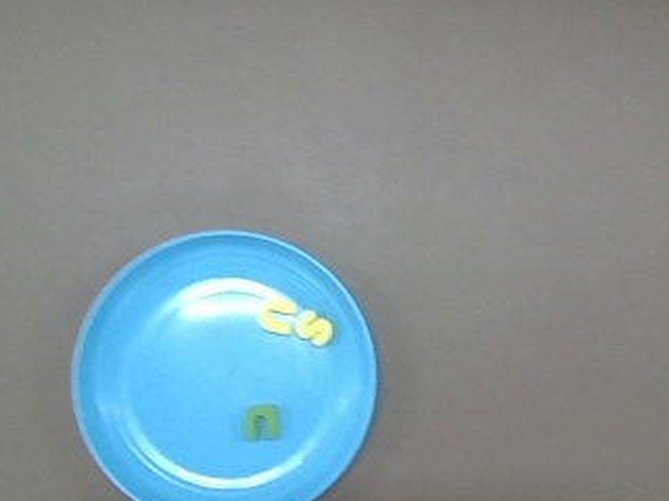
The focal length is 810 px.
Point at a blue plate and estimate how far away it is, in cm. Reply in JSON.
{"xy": [224, 358], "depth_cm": 55.6}
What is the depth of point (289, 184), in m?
0.571
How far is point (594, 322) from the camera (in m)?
0.589
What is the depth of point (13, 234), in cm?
55.1
